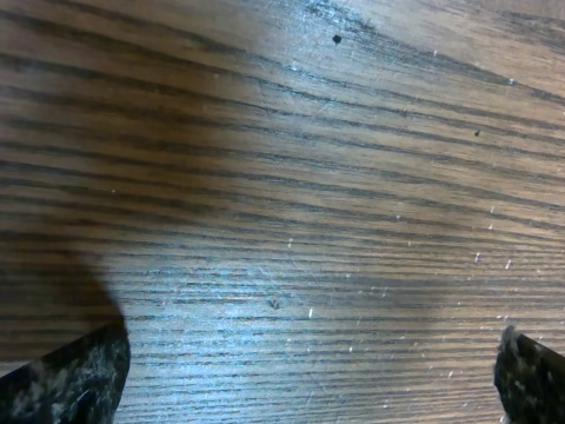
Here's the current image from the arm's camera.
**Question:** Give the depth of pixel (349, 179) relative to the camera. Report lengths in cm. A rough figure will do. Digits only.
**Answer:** 10

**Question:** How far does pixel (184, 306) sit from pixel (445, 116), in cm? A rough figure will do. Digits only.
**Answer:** 8

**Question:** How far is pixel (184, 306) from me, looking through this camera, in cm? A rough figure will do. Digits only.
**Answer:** 10

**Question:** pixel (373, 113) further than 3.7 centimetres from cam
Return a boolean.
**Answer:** True

